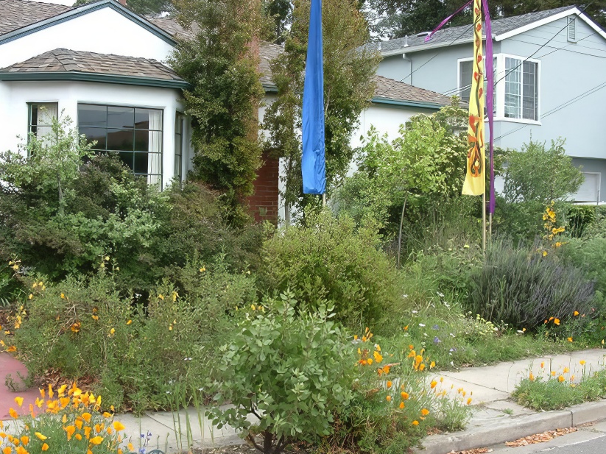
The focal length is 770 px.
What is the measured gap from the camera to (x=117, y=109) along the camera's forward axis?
12.8 m

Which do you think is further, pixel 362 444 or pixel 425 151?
pixel 425 151

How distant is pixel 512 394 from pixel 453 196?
780 centimetres

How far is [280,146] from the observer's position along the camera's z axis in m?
14.1

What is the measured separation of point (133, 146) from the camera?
42.4 feet

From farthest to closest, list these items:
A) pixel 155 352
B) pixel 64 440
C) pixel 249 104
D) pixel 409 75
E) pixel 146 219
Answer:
pixel 409 75 → pixel 249 104 → pixel 146 219 → pixel 155 352 → pixel 64 440

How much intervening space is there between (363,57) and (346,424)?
30.8 feet

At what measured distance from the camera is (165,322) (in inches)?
280

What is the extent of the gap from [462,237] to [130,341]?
792 centimetres

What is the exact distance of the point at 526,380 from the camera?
807 cm

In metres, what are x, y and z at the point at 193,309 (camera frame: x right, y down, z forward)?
(-1.14, 0.86, 7.94)

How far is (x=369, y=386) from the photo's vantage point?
6.04 m

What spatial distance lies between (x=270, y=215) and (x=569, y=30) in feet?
46.8

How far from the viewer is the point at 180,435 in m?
6.03

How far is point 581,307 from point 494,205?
3.80 meters

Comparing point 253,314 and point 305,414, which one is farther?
point 253,314

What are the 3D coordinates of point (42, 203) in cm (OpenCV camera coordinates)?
(-339, -31, 992)

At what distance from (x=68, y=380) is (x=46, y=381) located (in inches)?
10.3

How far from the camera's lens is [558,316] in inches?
420

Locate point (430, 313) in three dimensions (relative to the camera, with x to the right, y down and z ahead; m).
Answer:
(1.74, 1.19, 10.57)

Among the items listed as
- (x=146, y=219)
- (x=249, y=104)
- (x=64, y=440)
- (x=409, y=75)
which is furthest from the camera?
(x=409, y=75)

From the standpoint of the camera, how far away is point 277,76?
13796 mm

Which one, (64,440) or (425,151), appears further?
(425,151)
